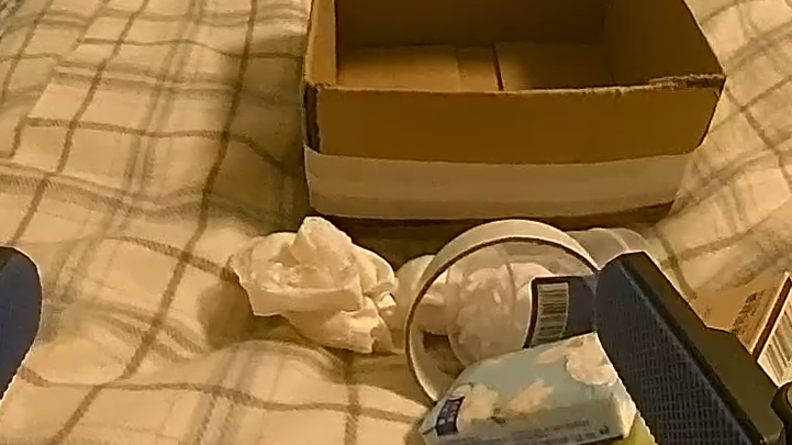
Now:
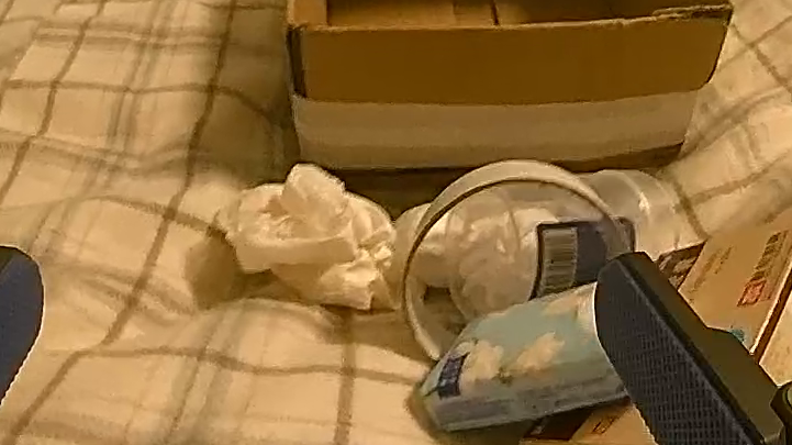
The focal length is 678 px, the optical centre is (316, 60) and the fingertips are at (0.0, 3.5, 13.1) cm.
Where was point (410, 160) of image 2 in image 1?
[414, 213]
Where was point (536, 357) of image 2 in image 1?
[527, 401]
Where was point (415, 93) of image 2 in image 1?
[422, 152]
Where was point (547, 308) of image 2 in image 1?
[539, 356]
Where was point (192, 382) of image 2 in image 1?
[209, 416]
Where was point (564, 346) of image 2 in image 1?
[553, 392]
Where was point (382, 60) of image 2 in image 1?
[392, 119]
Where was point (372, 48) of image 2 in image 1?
[383, 107]
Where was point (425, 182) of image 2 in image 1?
[427, 233]
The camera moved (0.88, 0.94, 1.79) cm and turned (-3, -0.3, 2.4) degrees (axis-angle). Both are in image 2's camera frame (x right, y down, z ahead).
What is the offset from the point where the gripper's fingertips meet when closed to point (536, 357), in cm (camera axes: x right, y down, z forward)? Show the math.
Match in image 1: (527, 401)
Lens distortion: too large to triangulate
Depth ≈ 18.0 cm
Right of the camera ≈ 6.5 cm
Down from the camera ≈ 8.8 cm
Offset = (right, down, depth) - fingertips = (6.5, 8.8, 18.0) - (0.0, 3.5, 13.1) = (6.5, 5.3, 4.9) cm
Between the fingers? no
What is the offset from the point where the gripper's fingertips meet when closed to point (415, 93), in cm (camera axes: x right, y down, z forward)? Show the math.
Match in image 1: (422, 152)
Lens distortion: small
With the camera's turn undone = (422, 152) rotated by (3, 0.3, -2.4) degrees = (428, 112)
Disparity in y = 112 - 93 = 19 px
Pixels from centre = 112 - 60 = 52 px
Depth = (focal length * move down - pixels from centre * move ahead) / disparity = (678 * 0.94 - 52 * 1.79) / 19 = (637.32 - 93.08) / 19 = 544.24 / 19 = 28.6 cm
Right of the camera = (x - centre x) * depth / focal length = (415 - 316) * 28.6 / 678 = 4.2 cm
Down from the camera = (y - centre y) * depth / focal length = (93 - 60) * 28.6 / 678 = 1.4 cm
Offset = (right, down, depth) - fingertips = (4.2, 1.4, 28.6) - (0.0, 3.5, 13.1) = (4.2, -2.1, 15.5) cm
Between the fingers? no
